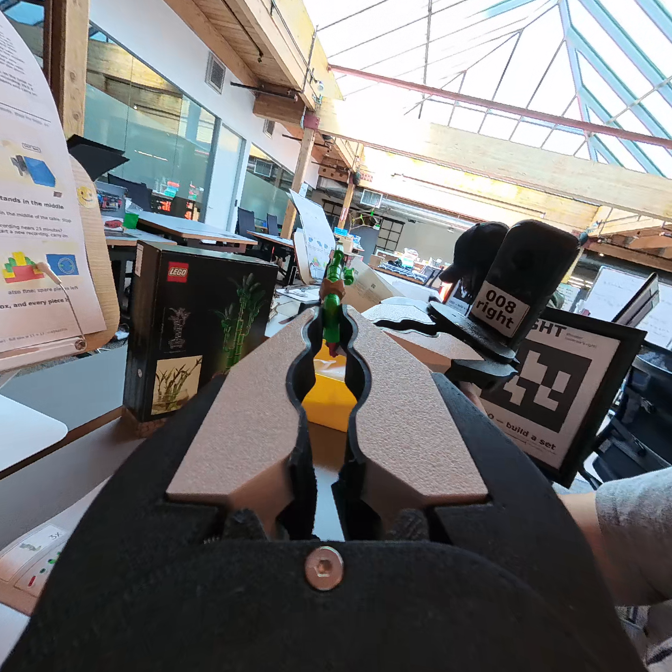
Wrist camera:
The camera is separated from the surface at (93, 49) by 365.7 cm.
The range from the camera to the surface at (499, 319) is 25.2 cm.
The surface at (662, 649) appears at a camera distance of 28.3 cm.
